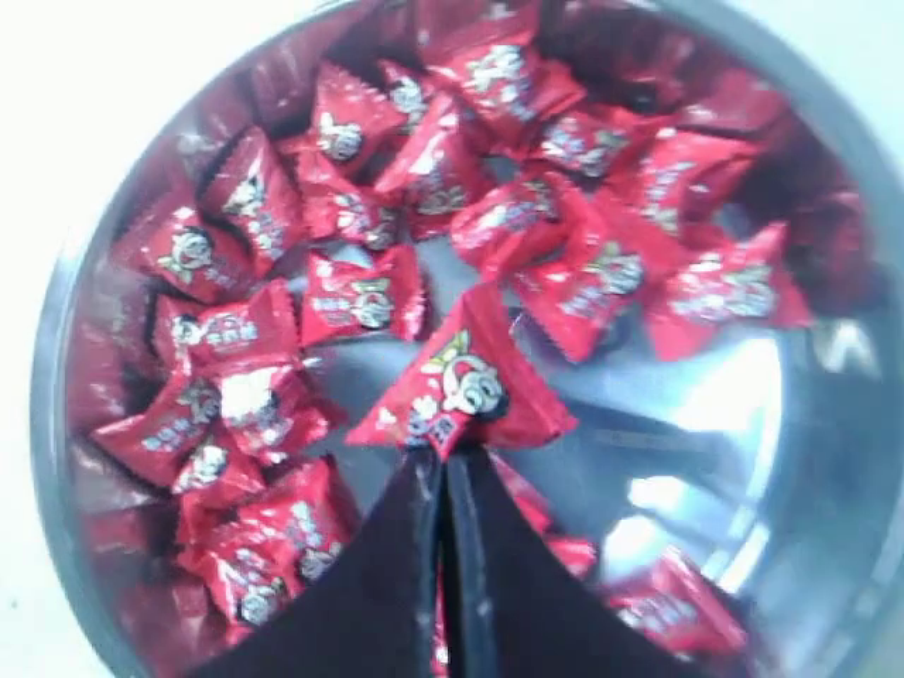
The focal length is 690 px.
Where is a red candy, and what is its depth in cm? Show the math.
Position in the image: (353, 300)
Edge pixels: (303, 299), (424, 292)
Span in the image = √((424 − 303)² + (299 − 292)²) = 121 px
Real span ≈ 3.7 cm
Distance from the camera = focal length × real span ÷ span in the image = 690 × 3.7 ÷ 121 = 21.1 cm
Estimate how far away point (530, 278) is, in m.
0.20
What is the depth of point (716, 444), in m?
0.20
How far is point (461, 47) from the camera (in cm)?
18.7
